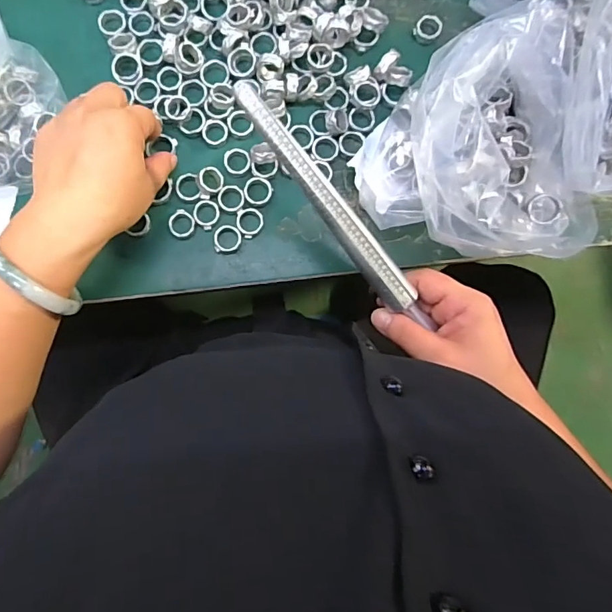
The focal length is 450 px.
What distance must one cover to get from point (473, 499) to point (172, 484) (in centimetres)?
11.8

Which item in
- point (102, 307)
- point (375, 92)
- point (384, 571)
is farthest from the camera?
point (102, 307)

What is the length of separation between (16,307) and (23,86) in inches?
7.55

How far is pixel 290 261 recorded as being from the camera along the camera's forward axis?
1.131 feet

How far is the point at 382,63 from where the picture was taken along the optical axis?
1.135 feet

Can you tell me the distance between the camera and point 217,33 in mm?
336

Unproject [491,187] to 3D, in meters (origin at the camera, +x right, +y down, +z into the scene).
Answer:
(0.113, -0.075, 0.296)

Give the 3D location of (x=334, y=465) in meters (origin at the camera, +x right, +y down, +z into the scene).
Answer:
(0.010, 0.063, 0.189)

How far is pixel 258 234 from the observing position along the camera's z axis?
345 millimetres

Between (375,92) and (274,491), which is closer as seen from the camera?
(274,491)

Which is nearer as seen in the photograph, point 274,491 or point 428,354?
point 274,491

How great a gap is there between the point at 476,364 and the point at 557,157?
0.151m

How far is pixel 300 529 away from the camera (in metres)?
0.168

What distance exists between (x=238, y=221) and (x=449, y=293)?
0.158 m

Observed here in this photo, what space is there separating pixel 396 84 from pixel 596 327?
3.465 ft

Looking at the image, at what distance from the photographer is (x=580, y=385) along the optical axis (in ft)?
3.975

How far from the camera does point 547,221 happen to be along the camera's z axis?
341 mm

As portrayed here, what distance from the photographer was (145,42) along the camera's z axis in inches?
13.14

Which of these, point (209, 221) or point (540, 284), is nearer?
point (209, 221)

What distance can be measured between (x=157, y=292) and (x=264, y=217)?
102mm

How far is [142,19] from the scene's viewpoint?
13.27 inches

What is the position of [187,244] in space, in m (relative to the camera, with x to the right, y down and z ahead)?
(-0.094, -0.048, 0.336)

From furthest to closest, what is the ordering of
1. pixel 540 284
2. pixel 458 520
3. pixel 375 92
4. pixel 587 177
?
pixel 540 284 → pixel 375 92 → pixel 587 177 → pixel 458 520
